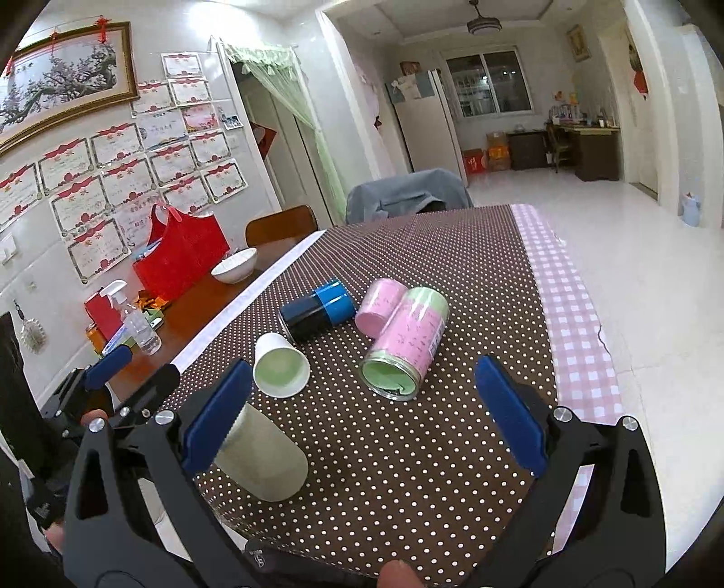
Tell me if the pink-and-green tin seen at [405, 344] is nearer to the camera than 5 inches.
nope

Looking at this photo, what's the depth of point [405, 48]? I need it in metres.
3.50 metres

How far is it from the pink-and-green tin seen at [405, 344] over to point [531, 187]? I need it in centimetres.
350 centimetres

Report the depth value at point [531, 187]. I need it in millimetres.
2847 millimetres

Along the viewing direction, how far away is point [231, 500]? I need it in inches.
8 inches

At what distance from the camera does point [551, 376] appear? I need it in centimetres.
23 centimetres

